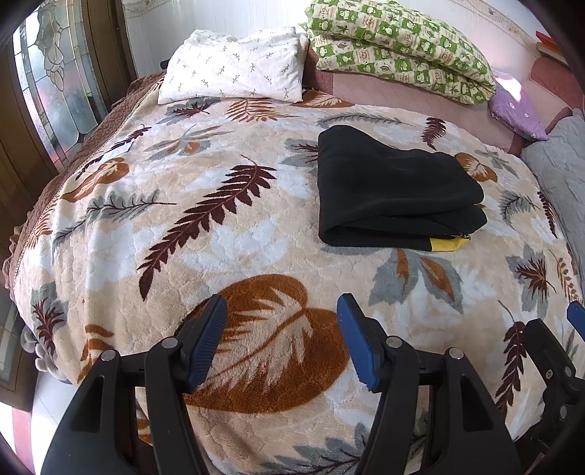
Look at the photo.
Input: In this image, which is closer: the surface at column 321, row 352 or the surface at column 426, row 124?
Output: The surface at column 321, row 352 is closer to the camera.
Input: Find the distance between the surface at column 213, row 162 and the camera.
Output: 29.8 cm or so.
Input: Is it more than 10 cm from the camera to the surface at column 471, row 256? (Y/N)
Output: Y
